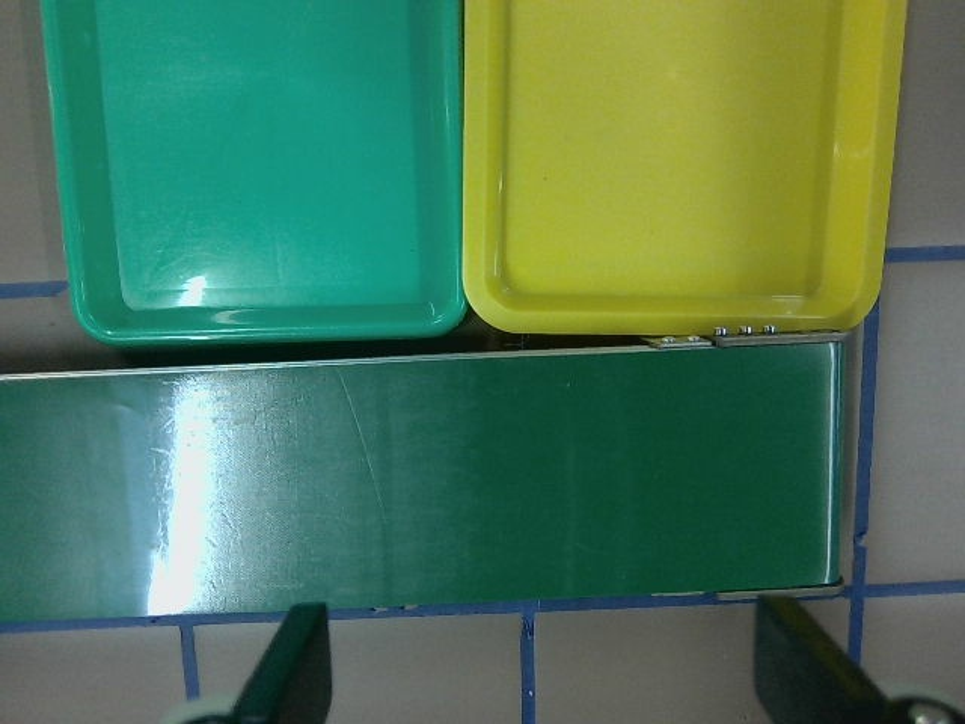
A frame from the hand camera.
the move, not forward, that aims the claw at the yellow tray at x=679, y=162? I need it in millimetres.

The move is 113 millimeters right and 154 millimeters up.

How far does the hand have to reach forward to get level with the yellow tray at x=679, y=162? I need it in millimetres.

The yellow tray at x=679, y=162 is 314 millimeters ahead.

